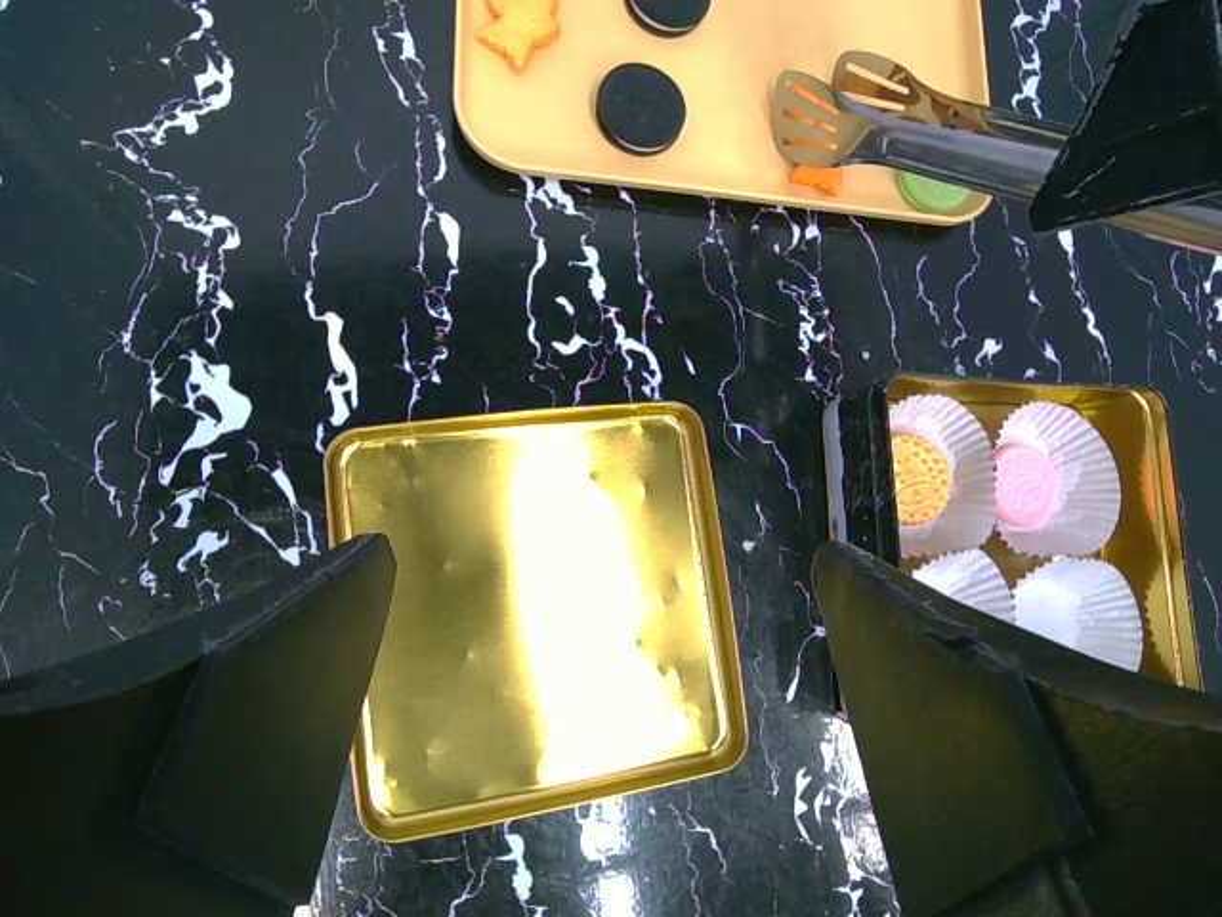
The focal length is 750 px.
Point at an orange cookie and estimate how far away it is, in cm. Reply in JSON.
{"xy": [923, 469], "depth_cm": 38.4}
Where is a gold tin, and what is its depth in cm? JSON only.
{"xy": [558, 667], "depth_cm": 34.1}
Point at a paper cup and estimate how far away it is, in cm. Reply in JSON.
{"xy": [1079, 602], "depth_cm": 38.9}
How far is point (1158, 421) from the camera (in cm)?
38.1
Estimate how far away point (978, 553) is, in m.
0.372
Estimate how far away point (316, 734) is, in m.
0.112
